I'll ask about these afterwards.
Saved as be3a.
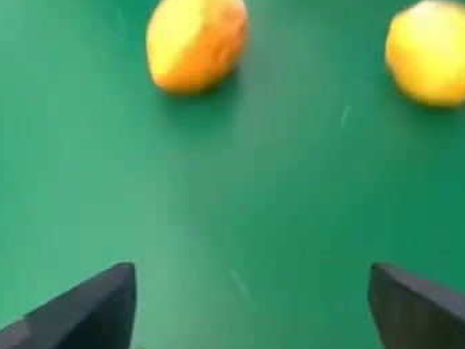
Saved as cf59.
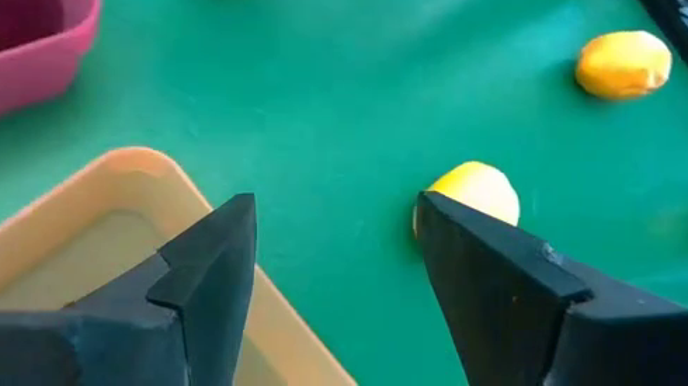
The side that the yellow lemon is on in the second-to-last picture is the right.
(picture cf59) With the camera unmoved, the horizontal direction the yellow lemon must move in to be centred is left.
